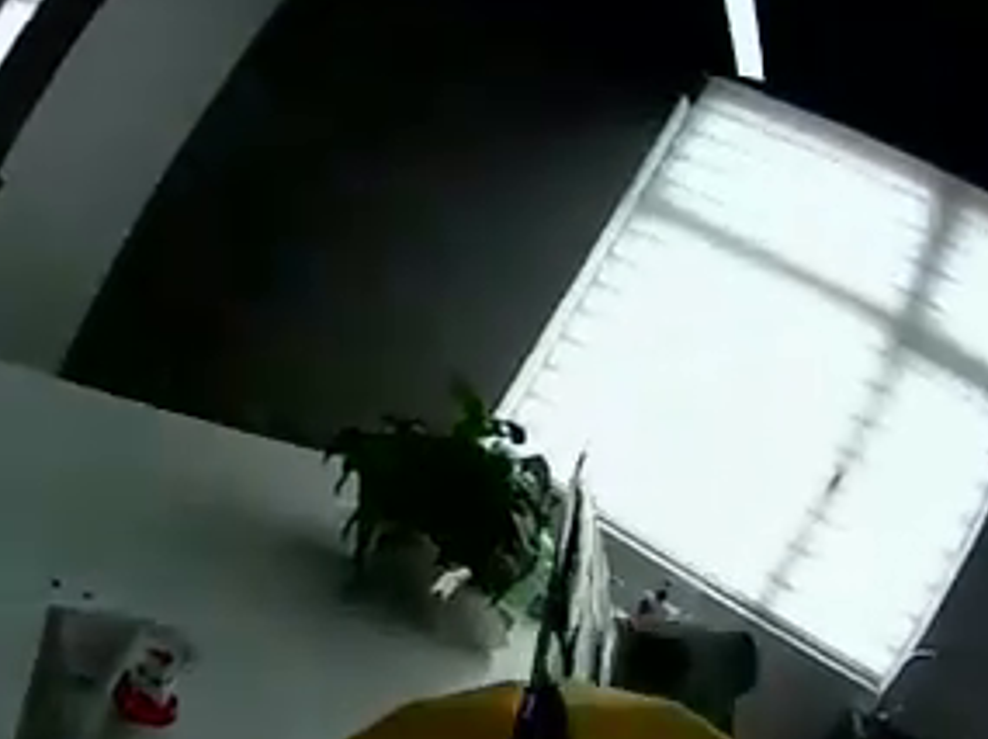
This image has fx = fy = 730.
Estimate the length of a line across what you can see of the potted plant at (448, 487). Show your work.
True size ≈ 33.2 cm
Endpoints: (392, 583), (491, 416)
Size in pixels = √((491 - 392)² + (583 - 416)²) = 194 px
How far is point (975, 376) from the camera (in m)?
2.215
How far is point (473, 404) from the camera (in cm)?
124.4
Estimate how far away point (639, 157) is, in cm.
283.3
